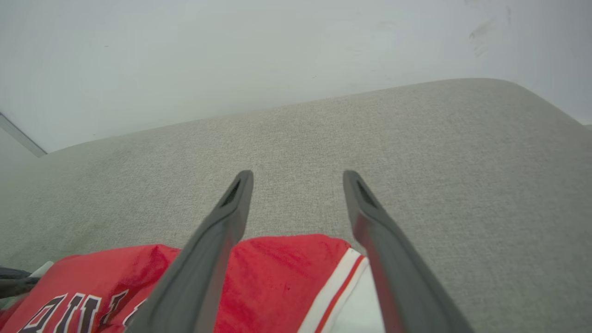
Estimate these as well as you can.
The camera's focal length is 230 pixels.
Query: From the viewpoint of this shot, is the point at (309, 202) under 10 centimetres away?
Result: No
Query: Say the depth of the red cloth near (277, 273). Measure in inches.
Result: 6.3 inches
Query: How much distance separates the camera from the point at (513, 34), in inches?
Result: 18.3 inches
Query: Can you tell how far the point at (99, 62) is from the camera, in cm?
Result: 55.6 centimetres
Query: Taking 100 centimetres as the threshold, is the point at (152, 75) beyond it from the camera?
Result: No
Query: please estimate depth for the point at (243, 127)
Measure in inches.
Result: 15.1 inches
